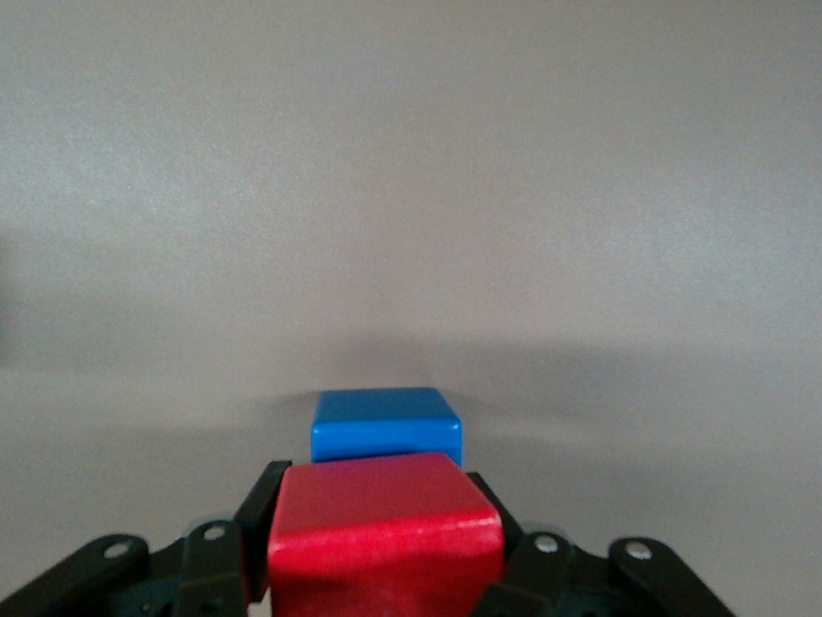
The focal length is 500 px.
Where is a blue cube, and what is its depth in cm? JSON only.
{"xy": [385, 423], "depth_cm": 16.3}
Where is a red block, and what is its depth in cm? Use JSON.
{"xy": [383, 530], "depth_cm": 11.0}
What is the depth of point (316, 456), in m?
0.160
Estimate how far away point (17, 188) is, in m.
0.188
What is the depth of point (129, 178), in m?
0.193
